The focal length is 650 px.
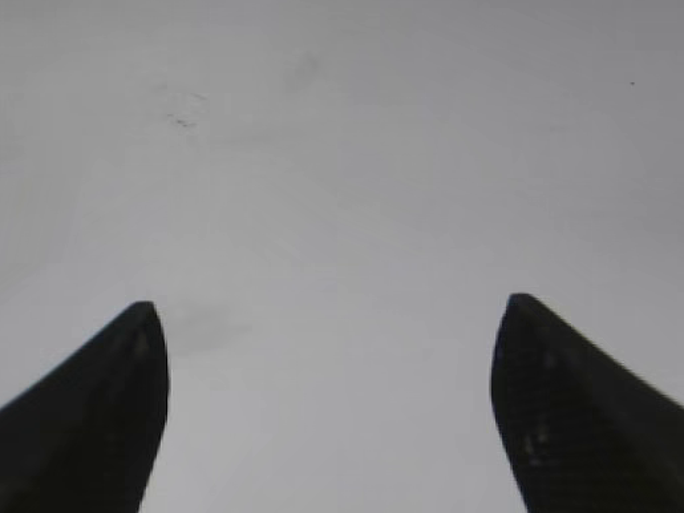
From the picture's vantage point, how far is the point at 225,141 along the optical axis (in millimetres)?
434

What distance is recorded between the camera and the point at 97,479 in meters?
0.09

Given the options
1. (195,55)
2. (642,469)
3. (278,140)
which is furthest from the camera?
(195,55)

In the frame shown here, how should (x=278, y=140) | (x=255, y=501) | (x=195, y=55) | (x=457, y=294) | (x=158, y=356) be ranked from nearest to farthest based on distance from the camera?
(x=158, y=356)
(x=255, y=501)
(x=457, y=294)
(x=278, y=140)
(x=195, y=55)

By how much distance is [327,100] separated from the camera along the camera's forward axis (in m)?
0.46

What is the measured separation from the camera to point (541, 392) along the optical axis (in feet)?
0.33

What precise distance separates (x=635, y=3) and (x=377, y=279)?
35.2cm

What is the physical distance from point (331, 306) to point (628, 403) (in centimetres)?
28.2

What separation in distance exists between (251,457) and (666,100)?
37.5cm

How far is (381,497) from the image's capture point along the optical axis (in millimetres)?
308

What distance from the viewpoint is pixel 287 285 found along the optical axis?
1.217 feet

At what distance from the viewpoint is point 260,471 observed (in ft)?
1.03

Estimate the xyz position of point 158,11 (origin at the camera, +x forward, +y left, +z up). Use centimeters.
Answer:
(51.3, 14.7, 19.6)

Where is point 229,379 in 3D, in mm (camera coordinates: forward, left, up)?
(339, 58, -63)

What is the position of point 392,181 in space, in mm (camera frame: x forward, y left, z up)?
(416, -32, 48)

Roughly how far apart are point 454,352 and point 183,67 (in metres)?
0.29

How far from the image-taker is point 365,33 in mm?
503

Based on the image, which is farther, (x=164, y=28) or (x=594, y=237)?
(x=164, y=28)

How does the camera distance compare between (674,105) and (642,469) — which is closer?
(642,469)

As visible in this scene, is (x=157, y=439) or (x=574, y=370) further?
(x=157, y=439)

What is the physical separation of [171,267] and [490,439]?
0.20 meters

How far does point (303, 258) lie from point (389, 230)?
56 mm

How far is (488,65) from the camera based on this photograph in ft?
1.59
